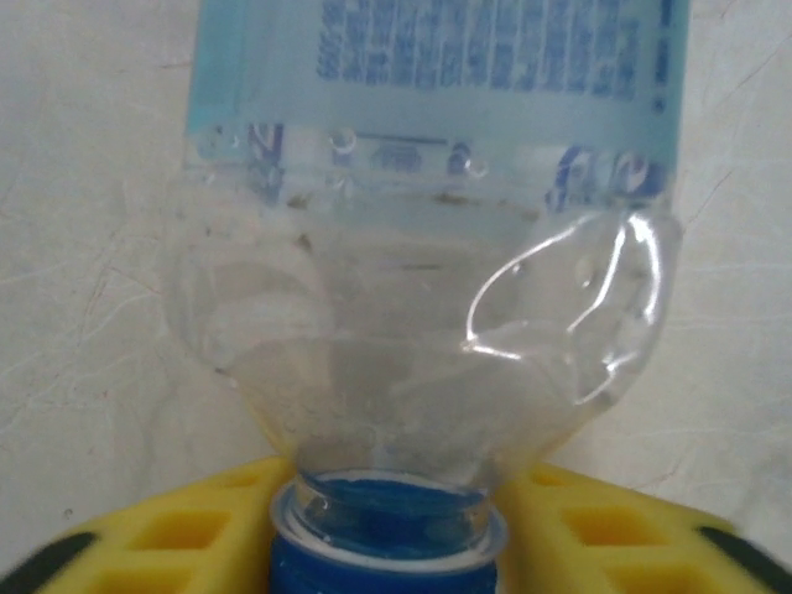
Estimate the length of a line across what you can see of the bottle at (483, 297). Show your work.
Real span ≈ 10.2 cm
Opposite edges: (165, 297), (667, 297)
Span in the image = 667 − 165 = 502 px
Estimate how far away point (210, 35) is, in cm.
10.0
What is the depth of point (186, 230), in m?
0.10
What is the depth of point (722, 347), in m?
0.10
